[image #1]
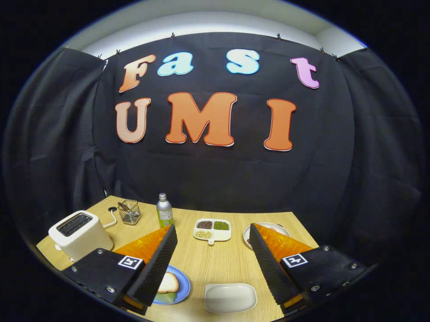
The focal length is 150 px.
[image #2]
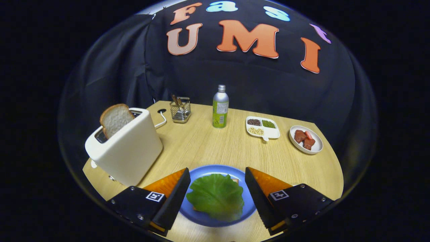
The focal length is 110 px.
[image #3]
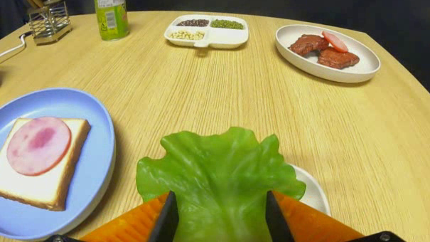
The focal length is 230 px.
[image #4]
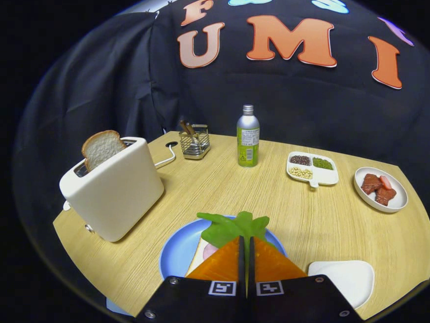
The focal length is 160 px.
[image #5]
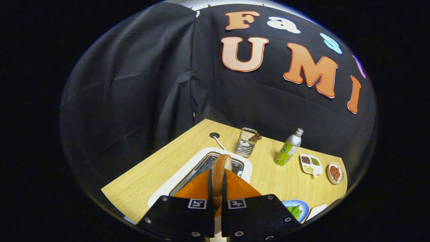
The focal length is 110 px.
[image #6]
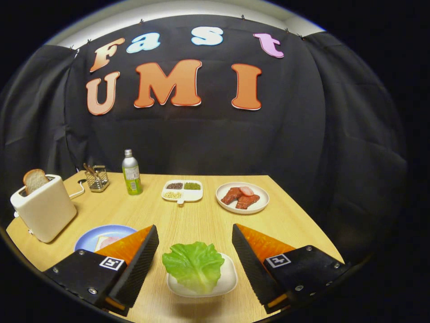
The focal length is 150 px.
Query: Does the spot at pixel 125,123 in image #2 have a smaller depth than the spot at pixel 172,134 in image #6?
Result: yes
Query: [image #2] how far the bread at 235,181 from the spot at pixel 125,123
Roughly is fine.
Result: about 13 inches
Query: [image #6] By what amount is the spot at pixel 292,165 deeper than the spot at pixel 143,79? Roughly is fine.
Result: about 8 inches
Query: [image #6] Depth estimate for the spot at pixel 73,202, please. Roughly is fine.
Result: about 13 inches
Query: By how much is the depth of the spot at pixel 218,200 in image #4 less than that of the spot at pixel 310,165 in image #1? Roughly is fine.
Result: 13 inches
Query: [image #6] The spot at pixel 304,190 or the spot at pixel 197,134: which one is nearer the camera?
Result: the spot at pixel 197,134
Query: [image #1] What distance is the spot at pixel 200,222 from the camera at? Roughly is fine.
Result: about 23 inches
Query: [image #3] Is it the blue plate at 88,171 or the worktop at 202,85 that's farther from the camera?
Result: the worktop
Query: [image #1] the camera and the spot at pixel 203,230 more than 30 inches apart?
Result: no
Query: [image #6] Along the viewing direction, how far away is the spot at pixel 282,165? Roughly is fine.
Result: about 32 inches
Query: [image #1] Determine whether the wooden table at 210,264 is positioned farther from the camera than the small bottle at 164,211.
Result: no
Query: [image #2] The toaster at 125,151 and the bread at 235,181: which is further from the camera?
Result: the bread
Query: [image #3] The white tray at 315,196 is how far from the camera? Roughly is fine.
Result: about 7 inches
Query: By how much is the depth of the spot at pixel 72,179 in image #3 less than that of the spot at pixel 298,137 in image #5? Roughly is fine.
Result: 6 inches
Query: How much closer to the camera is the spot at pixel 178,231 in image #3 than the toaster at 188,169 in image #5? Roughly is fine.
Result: 1 inch
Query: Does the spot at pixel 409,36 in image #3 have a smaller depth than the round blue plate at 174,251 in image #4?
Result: no
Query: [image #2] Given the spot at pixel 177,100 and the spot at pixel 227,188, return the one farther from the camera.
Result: the spot at pixel 177,100
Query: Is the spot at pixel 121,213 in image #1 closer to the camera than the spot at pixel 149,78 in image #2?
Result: yes
